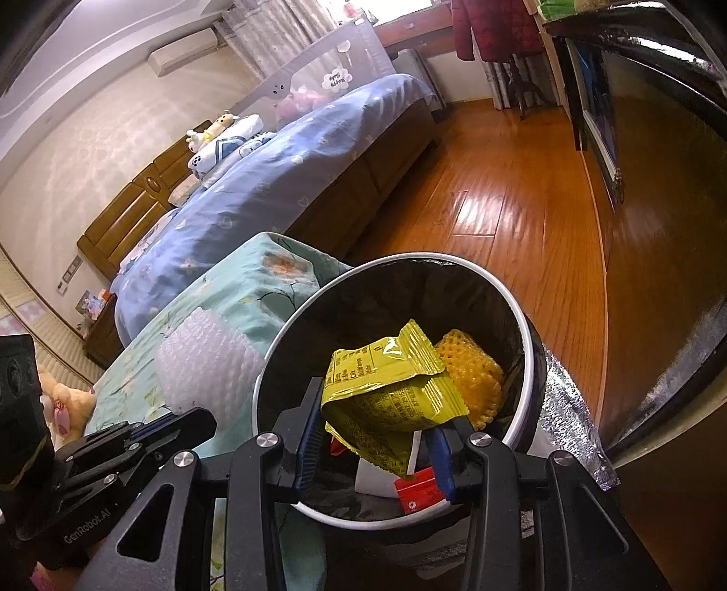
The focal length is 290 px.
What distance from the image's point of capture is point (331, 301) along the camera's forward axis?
0.841ft

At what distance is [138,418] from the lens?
0.26 m

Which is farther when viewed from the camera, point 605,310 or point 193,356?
point 605,310

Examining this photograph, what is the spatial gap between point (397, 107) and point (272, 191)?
0.82 metres

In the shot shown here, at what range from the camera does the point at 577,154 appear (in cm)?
92.2

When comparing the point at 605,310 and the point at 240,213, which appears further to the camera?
the point at 240,213

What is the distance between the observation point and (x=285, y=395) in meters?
0.22

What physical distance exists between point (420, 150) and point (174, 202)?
202.8 centimetres

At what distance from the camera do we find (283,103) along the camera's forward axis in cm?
181.6

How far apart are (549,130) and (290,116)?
1.81m

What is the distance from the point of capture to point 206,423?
124 millimetres

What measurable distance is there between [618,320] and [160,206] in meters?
2.84

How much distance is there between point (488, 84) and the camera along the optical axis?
1.65 meters

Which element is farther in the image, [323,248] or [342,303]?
[323,248]

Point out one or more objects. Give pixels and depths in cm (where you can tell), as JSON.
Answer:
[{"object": "crumpled yellow snack wrapper", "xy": [392, 392], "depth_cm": 9.4}, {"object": "yellow foam net", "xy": [472, 383]}]

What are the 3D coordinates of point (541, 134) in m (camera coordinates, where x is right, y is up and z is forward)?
(0.934, 0.875, 1.150)

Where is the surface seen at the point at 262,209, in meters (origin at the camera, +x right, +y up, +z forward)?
(-0.276, 0.238, 0.733)

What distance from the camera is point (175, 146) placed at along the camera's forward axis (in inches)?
78.76
